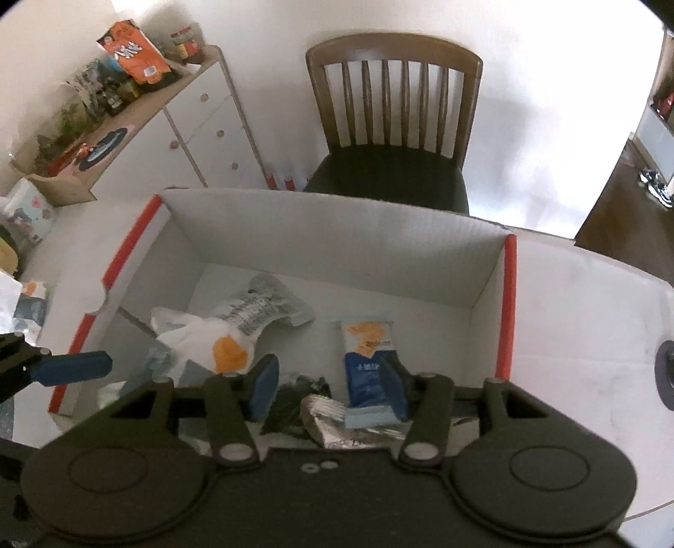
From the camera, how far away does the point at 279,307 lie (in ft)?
0.82

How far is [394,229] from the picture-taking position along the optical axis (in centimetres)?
18.6

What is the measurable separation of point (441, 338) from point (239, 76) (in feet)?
2.97

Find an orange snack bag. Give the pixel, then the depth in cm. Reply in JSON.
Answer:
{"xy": [134, 55], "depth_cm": 49.7}

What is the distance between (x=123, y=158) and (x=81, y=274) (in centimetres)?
28.6

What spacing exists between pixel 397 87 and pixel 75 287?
2.660ft

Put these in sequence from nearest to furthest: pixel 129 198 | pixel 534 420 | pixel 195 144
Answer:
pixel 534 420 < pixel 129 198 < pixel 195 144

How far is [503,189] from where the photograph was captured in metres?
0.89

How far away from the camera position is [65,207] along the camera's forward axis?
45.3 centimetres

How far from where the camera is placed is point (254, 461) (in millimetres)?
55

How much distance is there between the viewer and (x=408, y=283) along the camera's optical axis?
9.10 inches

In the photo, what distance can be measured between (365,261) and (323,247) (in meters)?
0.03

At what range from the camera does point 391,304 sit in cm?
25.1

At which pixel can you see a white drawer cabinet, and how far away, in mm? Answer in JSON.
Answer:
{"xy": [195, 123], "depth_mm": 672}

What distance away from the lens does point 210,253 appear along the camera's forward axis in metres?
0.28

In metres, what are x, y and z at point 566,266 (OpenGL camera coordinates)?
(0.232, 0.024, -0.244)

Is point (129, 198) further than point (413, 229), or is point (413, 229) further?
point (129, 198)

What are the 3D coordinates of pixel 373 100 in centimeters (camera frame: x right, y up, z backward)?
(11.6, 50.2, -72.2)

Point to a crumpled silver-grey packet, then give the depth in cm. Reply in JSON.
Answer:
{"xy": [261, 301], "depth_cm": 25.0}

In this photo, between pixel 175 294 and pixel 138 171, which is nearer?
pixel 175 294
